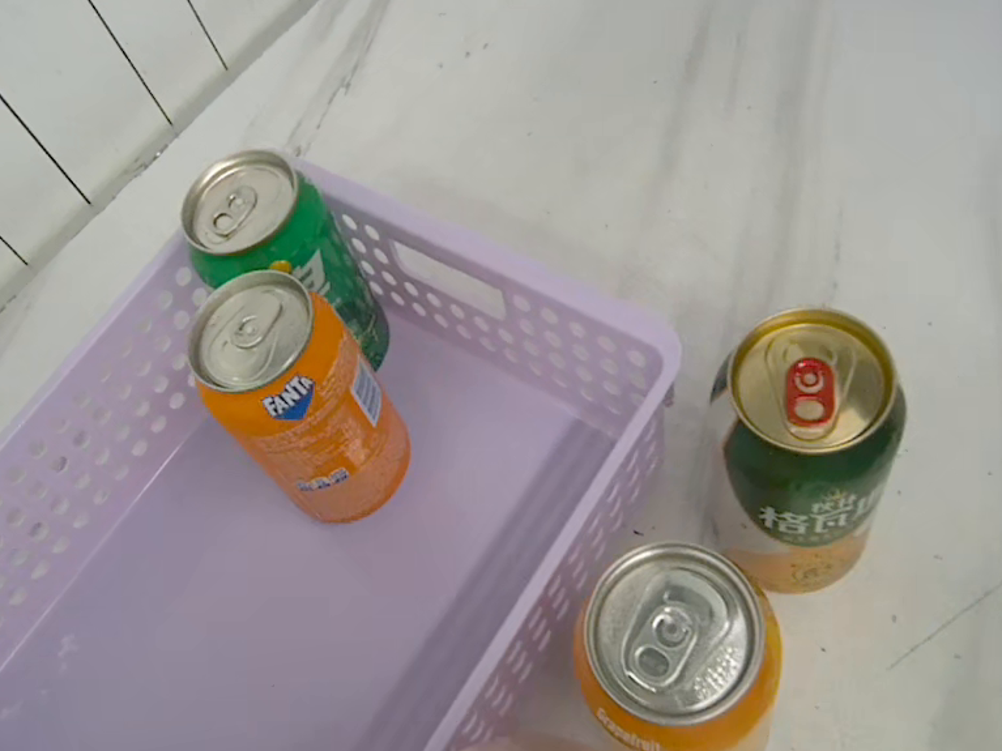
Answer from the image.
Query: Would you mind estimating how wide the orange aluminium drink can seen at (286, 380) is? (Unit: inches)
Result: I'd put it at 2.3 in.
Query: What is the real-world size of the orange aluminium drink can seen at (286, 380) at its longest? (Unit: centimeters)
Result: Looks like 11.7 cm.
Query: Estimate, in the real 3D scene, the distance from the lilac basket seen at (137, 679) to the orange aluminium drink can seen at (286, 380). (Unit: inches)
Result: About 6.7 in apart.
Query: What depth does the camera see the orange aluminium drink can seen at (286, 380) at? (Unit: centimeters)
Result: Maybe 33.5 cm.
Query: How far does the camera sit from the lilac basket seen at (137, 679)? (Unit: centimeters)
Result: Depth: 41.0 cm.
